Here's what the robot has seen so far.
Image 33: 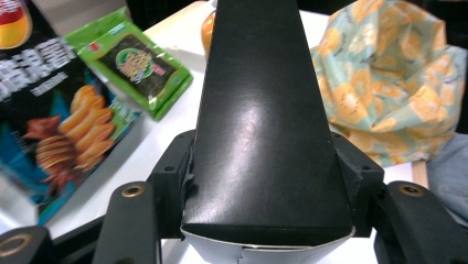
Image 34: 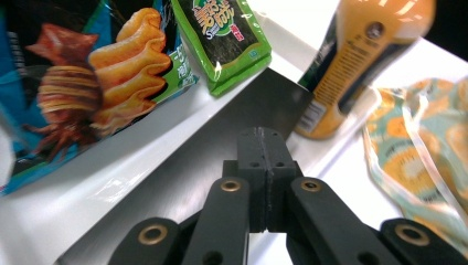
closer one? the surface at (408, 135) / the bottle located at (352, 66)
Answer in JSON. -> {"estimate": "bottle located at (352, 66)"}
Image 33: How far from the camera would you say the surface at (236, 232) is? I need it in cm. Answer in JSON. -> {"estimate_cm": 7.1}
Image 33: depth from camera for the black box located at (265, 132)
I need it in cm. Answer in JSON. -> {"estimate_cm": 9.1}
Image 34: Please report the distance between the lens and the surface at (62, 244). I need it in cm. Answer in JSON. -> {"estimate_cm": 14.0}
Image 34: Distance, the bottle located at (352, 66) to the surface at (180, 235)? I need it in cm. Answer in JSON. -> {"estimate_cm": 17.0}
